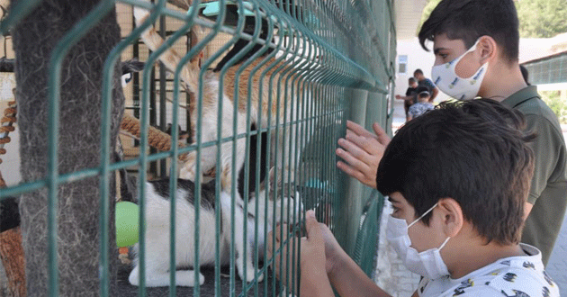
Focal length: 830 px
[request] depth of the green ball
Measure in feet.
[reply] Estimated at 5.3 feet.
[request] Work out how far the calico cat at (229, 110) is from the surface at (441, 23). Measure in feet.
[reply] About 1.9 feet, straight-line.
[request] What depth would a depth sensor at the camera report for the calico cat at (229, 110) (feet)?
[reply] Approximately 7.0 feet.
[request] What distance is the surface at (78, 205) from the camera at (feet)?
[reply] Maybe 3.9 feet.
[request] Find the real distance, not the image one, between the surface at (499, 17) and the green ball at (126, 223). Measure in feet.
[reply] About 3.5 feet, straight-line.
[request] distance camera the surface at (441, 23)
Measure in feet.
[reply] Depth: 6.9 feet.
